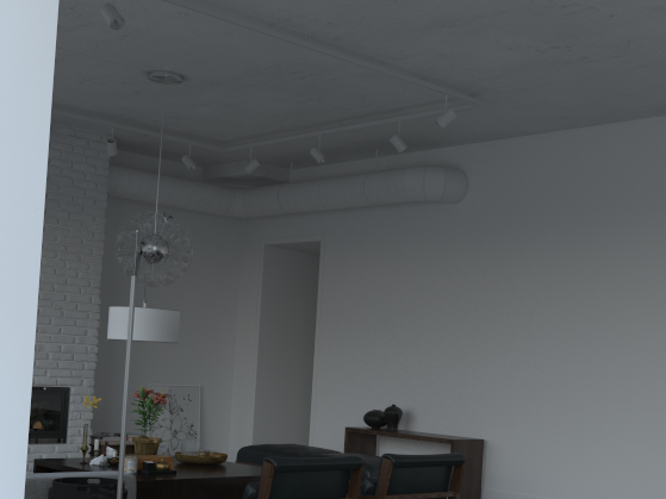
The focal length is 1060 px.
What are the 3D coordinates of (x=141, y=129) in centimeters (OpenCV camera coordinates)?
(-169, -106, 964)

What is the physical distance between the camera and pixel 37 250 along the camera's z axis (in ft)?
10.6

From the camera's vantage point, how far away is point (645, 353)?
25.7 ft

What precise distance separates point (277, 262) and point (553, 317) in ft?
13.1

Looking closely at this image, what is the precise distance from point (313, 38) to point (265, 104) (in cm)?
186

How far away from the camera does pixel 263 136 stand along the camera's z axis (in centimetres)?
981

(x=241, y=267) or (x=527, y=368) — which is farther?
(x=241, y=267)

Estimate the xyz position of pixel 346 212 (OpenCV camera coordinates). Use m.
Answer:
(0.14, -0.36, 10.64)

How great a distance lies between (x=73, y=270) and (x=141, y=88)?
2271 millimetres

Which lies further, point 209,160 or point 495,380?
point 209,160

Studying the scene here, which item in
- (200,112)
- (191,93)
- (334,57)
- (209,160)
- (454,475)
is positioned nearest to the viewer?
(454,475)

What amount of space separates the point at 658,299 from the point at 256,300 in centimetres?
501

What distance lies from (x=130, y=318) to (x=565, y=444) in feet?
15.1

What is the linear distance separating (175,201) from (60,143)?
1391mm

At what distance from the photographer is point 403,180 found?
372 inches

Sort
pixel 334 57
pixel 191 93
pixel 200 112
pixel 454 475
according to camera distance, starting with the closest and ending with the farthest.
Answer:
1. pixel 454 475
2. pixel 334 57
3. pixel 191 93
4. pixel 200 112

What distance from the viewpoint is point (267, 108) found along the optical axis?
8748mm

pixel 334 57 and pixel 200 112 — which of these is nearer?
pixel 334 57

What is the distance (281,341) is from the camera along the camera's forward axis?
11.7 metres

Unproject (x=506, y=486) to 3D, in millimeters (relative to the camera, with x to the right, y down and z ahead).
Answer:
(1457, 1989, 8680)

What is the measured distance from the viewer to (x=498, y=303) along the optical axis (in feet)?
29.5

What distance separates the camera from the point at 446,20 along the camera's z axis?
20.5ft

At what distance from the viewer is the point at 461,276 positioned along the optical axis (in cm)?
936
